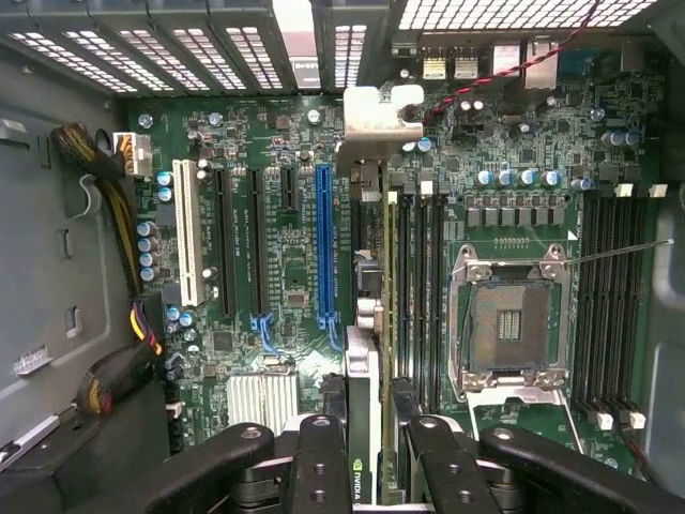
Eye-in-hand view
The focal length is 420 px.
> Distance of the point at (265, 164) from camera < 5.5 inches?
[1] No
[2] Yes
1
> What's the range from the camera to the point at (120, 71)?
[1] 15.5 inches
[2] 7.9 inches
2
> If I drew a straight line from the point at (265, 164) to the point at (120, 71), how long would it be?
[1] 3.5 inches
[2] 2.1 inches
1
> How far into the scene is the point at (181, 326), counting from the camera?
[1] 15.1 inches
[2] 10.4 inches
2
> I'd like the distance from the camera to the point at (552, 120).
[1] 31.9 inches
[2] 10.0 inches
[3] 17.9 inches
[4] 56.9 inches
2
